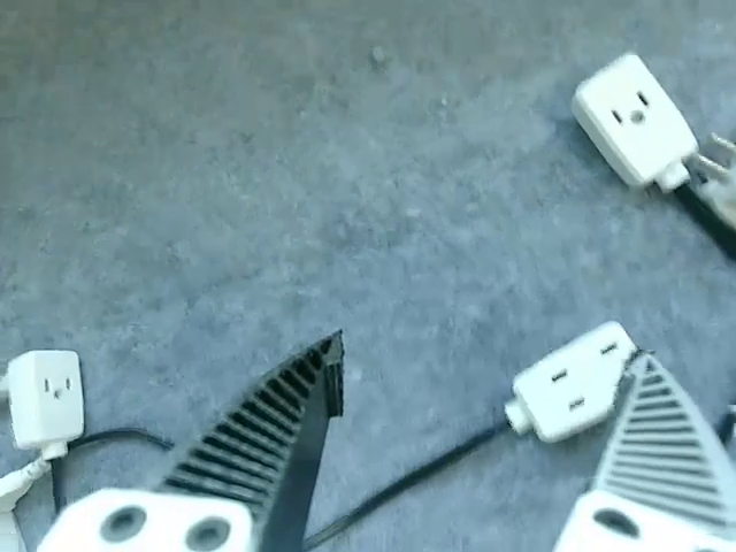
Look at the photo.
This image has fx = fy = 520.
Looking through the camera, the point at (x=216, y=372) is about 27.5 cm away.
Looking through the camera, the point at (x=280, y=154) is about 29.3 cm away.
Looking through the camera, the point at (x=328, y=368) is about 11.7 cm away.
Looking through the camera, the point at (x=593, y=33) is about 25.4 cm away.
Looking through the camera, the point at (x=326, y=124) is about 28.8 cm away.
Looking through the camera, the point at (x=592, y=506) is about 7.2 cm away.
